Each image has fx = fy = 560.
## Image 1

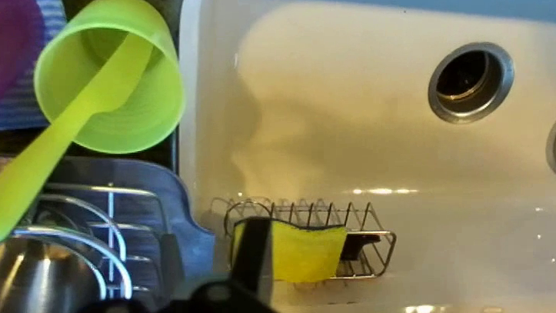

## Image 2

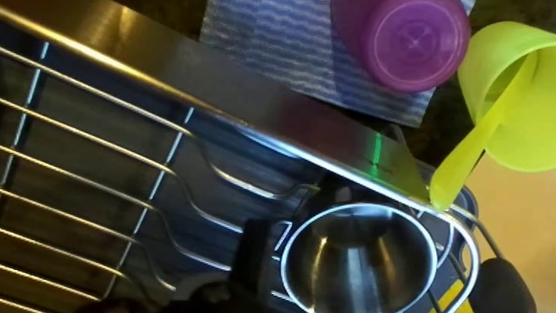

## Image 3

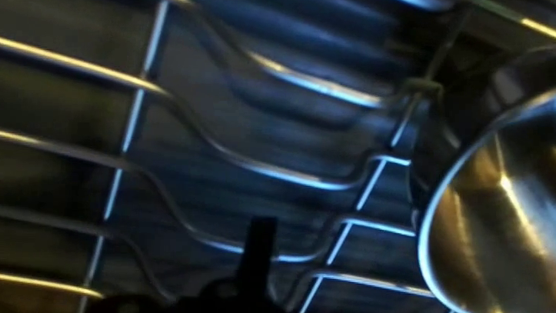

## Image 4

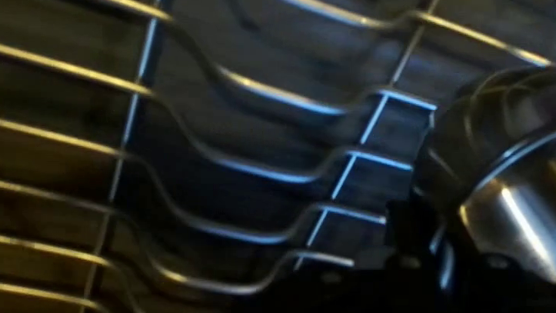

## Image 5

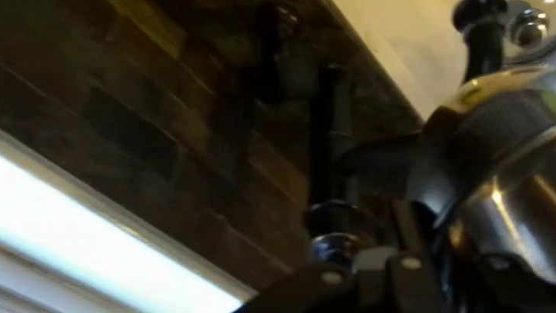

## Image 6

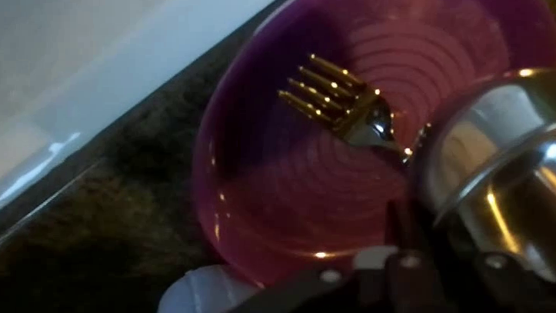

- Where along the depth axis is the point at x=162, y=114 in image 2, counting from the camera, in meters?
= 0.358
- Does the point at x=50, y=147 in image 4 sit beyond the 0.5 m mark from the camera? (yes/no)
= No
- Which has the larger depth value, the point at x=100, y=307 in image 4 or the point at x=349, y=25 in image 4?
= point at x=100, y=307 in image 4
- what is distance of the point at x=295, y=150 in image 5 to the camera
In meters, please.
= 0.657
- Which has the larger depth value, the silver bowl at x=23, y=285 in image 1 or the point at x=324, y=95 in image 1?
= point at x=324, y=95 in image 1
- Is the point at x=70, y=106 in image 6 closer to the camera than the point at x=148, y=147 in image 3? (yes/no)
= No
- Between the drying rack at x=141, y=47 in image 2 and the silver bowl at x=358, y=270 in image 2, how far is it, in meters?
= 0.183
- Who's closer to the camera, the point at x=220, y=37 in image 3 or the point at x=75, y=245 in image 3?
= point at x=220, y=37 in image 3
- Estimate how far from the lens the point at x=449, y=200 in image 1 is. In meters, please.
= 0.762
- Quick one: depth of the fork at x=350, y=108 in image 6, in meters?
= 0.251
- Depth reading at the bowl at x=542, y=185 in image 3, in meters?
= 0.191
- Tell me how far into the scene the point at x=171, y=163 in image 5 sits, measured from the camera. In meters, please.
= 0.532
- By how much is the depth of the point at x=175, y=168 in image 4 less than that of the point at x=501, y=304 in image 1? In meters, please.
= 0.386
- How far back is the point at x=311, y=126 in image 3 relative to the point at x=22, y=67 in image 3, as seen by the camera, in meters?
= 0.029
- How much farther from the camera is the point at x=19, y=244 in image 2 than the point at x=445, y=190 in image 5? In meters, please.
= 0.241
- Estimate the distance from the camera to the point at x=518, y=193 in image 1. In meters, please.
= 0.776
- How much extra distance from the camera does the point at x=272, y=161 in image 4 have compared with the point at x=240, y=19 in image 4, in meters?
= 0.036
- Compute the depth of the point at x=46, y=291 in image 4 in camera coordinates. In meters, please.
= 0.277
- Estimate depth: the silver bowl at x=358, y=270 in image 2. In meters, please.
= 0.348
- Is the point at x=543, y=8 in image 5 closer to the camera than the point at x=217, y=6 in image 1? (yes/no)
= No
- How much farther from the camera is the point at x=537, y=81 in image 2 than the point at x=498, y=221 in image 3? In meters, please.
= 0.165
